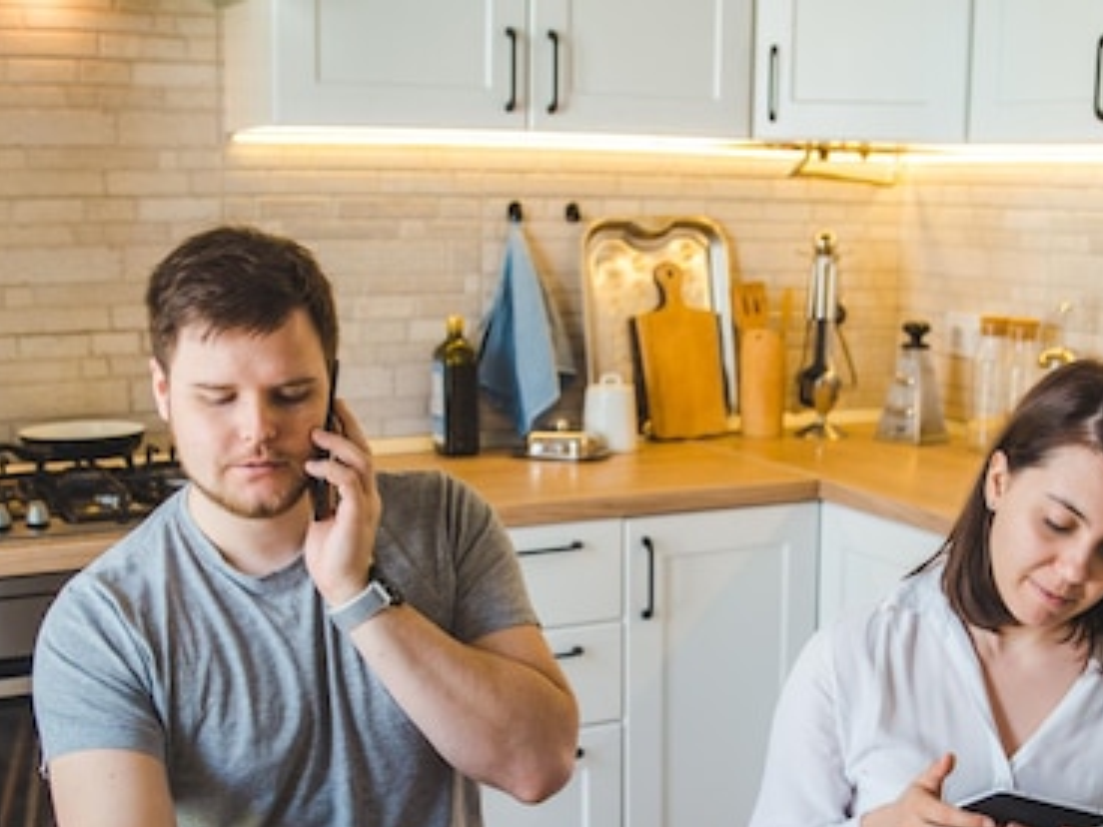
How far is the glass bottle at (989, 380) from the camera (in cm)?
378.5
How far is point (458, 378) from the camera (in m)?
3.533
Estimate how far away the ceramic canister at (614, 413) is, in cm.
361.1
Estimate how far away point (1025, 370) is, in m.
3.734
